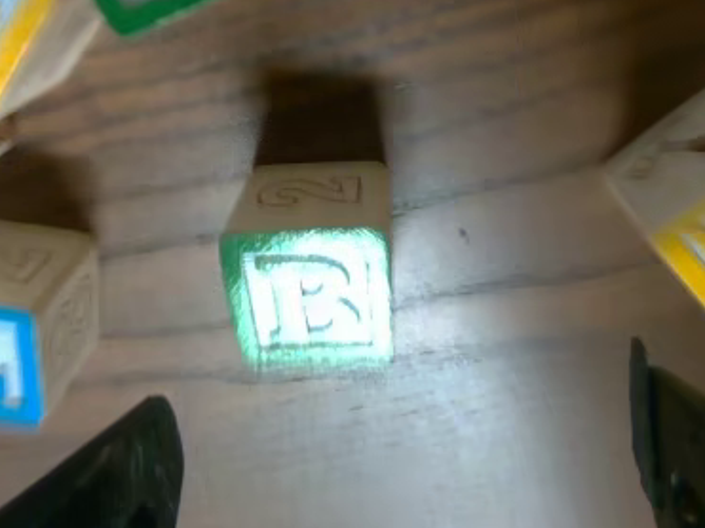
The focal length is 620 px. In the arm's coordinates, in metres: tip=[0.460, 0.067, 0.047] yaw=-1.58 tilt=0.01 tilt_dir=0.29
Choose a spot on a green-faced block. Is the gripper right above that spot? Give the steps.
Green-faced block: pixel (306, 236)
Spot straight below the gripper: (388, 334)
Offset right in the picture: about -0.014 m
Offset up in the picture: about 0.022 m
Picture right, in the arm's axes = (cos(yaw), sin(yaw)) = (cos(-1.58), sin(-1.58)) = (-0.009, -1.000)
Picture up, in the arm's axes = (-sin(yaw), cos(yaw)) = (1.000, -0.009)
Move = offset right * picture right + offset up * picture up = -0.014 * (-0.009, -1.000) + 0.022 * (1.000, -0.009) = (0.022, 0.014) m
Target = tip + move = (0.460, 0.067) + (0.022, 0.014) = (0.482, 0.081) m
Length of the move = sqrt(0.022^2 + 0.014^2) = 0.026 m
Lined up (within 0.02 m)? 0.026 >= 0.02, so no
